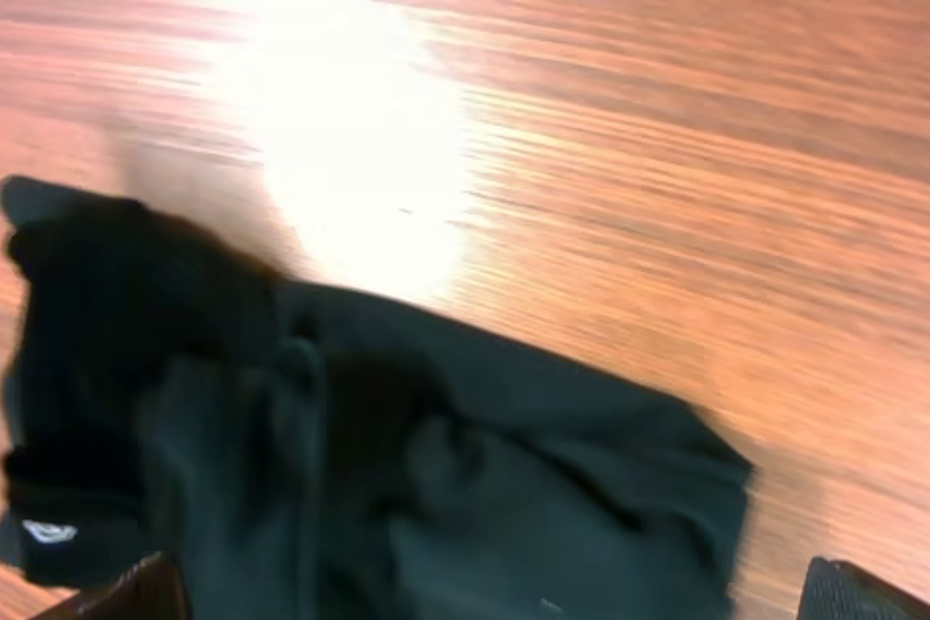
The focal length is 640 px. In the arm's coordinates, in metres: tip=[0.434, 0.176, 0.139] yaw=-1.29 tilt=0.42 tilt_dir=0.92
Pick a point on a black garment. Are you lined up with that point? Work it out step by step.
Black garment: at (443, 508)
Where the gripper would land: (611, 415)
Gap right in the picture ≈ -0.056 m
Gap up in the picture ≈ -0.033 m
Picture right, in the arm's axes = (cos(yaw), sin(yaw)) = (cos(-1.29), sin(-1.29)) = (0.277, -0.961)
Picture up, in the arm's axes = (-sin(yaw), cos(yaw)) = (0.961, 0.277)
Move = gap right × picture right + gap up × picture up = -0.056 × (0.277, -0.961) + (-0.033) × (0.961, 0.277) = (-0.047, 0.045) m
Target = tip + move = (0.434, 0.176) + (-0.047, 0.045) = (0.387, 0.221) m
Length of the move = √((-0.047)² + 0.045²) = 0.065 m
Lined up (within 0.02 m)? 0.065 ≥ 0.02, so no
